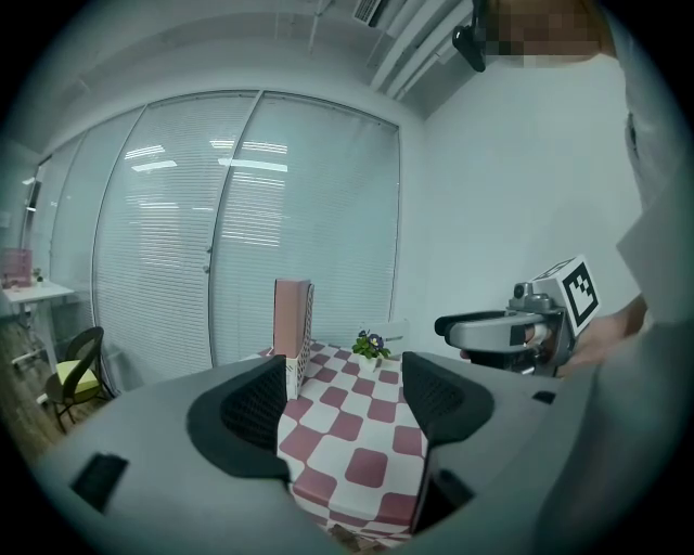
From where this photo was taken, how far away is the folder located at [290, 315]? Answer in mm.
382 mm.
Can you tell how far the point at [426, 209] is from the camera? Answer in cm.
108.7 cm.
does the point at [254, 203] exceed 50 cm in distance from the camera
Yep.
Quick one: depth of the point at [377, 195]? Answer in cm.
98.9 cm.
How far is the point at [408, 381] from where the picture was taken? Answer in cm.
8.3 cm.
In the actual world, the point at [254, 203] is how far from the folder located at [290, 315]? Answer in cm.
72.9 cm.
